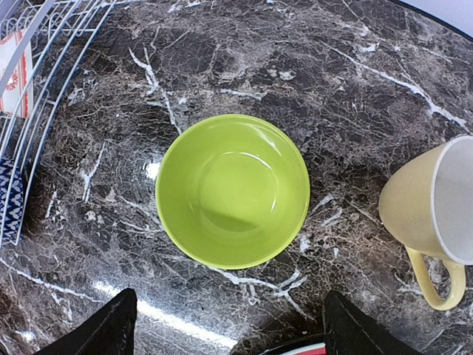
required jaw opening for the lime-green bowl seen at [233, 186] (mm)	111
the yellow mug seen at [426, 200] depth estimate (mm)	115
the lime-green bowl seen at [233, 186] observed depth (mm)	218
